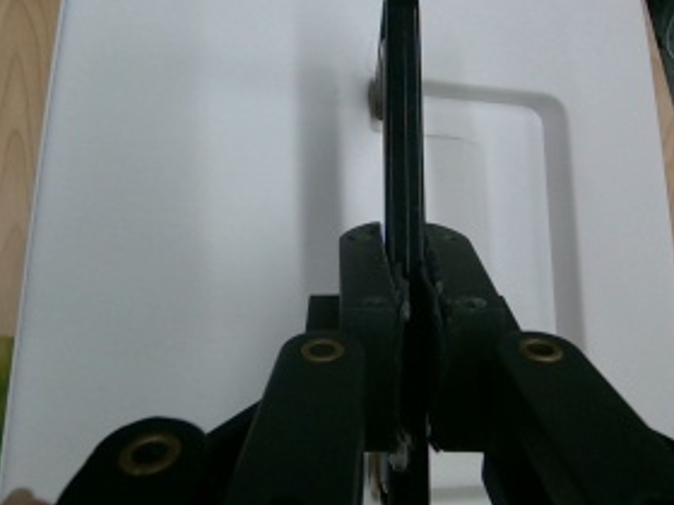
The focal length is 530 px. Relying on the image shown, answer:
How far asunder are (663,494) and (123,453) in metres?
0.05

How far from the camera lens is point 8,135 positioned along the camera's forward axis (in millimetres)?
309

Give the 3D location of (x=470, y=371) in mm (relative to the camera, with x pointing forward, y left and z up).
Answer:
(77, -20, -18)

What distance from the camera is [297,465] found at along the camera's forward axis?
0.05 metres

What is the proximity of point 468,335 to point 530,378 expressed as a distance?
0.041 ft

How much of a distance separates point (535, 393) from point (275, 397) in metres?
0.03

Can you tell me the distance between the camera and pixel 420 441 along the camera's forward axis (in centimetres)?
8.6

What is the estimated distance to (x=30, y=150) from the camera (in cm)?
31.0

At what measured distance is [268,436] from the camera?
5.7cm

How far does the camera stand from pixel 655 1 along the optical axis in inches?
48.00

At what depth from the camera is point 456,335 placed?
0.08m

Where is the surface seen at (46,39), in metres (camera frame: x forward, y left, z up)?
(0.324, 0.178, 0.131)

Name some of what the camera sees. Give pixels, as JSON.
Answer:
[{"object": "white lid", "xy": [210, 193]}, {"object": "slim black handle", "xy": [400, 107]}]

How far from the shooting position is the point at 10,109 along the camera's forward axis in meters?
0.31
